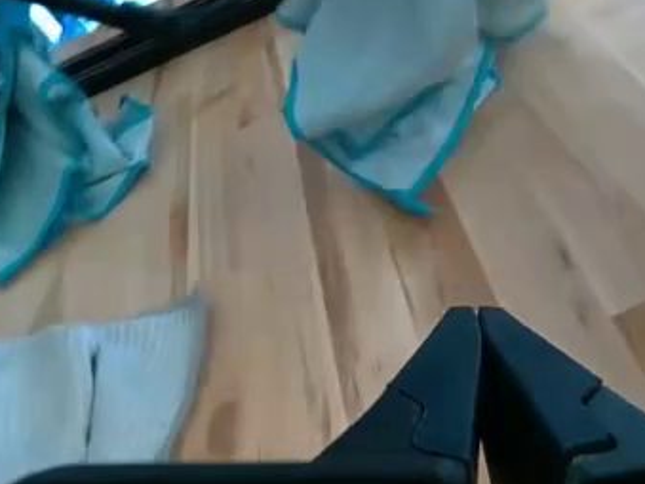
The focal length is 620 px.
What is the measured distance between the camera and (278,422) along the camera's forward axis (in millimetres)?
315

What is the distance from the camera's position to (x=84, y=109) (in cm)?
52.8

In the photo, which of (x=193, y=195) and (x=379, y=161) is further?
(x=193, y=195)

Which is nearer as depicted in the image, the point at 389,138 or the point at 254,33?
the point at 389,138

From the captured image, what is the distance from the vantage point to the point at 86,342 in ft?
1.238

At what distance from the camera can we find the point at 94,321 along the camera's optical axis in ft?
1.413

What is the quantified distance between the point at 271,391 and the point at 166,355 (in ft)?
0.258

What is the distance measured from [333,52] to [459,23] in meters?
0.072

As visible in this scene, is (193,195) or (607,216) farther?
(193,195)

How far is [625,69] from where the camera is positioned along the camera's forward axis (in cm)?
36.3

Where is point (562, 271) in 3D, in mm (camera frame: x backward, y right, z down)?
(-294, 119, 15)

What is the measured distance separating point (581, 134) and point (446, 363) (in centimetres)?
30.9

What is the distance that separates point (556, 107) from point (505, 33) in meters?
0.076

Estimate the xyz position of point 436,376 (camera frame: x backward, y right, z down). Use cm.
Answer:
(-7.6, 1.4, 1.7)

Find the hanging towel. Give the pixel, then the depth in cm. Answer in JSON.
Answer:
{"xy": [396, 18], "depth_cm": 32.5}

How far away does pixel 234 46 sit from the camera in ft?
2.031

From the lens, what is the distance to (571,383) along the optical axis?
0.072 metres

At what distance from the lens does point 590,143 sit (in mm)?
337
